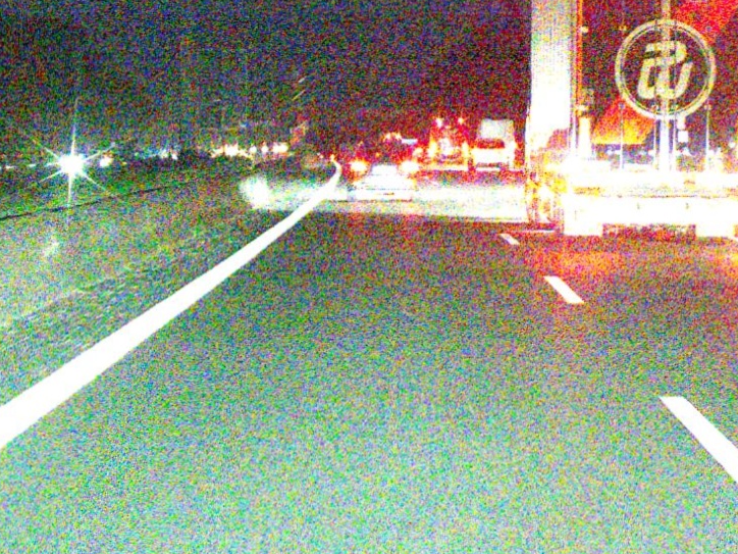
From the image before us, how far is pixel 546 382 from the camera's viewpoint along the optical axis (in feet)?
73.0

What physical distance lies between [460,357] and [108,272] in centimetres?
1078

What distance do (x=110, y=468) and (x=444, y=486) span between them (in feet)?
5.63

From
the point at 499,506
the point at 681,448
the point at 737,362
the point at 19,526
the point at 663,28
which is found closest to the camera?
the point at 19,526

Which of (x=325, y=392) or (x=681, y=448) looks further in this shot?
(x=325, y=392)

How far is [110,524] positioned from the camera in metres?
14.1

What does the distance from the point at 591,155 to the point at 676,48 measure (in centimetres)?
396

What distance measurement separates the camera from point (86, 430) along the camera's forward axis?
18621 millimetres

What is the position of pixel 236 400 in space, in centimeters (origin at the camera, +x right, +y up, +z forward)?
(-78, -72, 2063)

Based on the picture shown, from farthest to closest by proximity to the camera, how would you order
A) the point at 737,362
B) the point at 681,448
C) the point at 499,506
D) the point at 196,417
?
the point at 737,362
the point at 196,417
the point at 681,448
the point at 499,506

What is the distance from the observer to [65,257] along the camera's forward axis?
32.1m

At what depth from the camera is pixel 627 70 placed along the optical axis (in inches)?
1805

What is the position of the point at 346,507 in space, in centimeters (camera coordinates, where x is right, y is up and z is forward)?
(-10, -97, 1484)

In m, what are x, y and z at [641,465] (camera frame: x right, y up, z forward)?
(1.31, -0.89, 16.74)

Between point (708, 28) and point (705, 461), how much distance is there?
1151 inches

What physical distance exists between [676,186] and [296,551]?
3296 centimetres

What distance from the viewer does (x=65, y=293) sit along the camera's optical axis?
30.8 metres

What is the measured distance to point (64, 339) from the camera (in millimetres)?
26416

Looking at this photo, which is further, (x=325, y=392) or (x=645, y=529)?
(x=325, y=392)

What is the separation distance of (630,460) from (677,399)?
386 centimetres

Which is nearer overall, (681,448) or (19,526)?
(19,526)

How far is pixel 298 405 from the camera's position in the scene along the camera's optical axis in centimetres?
2033

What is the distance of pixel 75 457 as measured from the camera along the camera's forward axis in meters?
17.1
